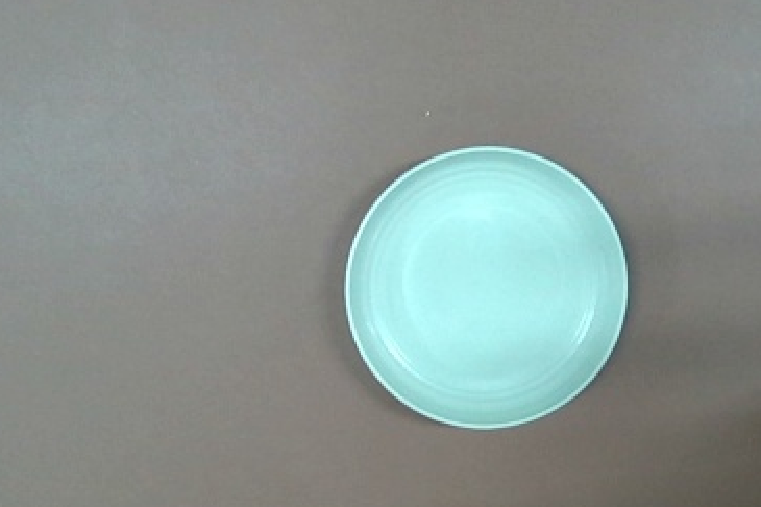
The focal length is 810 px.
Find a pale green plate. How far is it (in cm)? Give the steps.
Position in the image: (486, 274)
Opposite edges: (387, 387), (586, 188)
Size in pixels = √((586 - 387)² + (387 - 188)²) = 281 px
Real size ≈ 18.5 cm
Distance = focal length · real size / size in pixels = 810 · 18.5 / 281 = 53.3 cm
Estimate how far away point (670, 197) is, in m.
0.54
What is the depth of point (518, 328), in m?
0.55
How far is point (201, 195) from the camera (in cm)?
53.5
